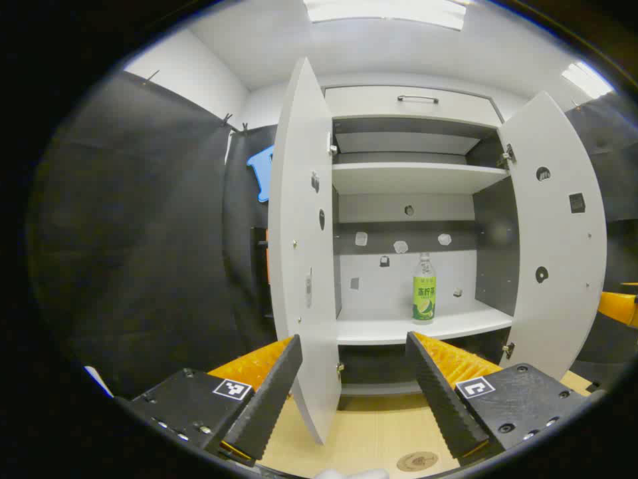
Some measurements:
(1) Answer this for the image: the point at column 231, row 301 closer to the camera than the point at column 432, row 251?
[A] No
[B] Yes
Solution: [A]
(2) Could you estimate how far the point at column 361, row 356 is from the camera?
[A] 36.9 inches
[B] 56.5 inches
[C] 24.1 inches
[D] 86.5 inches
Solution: [C]
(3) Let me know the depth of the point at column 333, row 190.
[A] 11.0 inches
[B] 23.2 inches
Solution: [B]
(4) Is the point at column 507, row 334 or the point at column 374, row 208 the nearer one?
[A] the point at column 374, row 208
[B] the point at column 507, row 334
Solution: [B]
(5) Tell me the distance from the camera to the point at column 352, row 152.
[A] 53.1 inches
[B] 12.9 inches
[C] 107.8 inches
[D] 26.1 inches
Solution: [D]
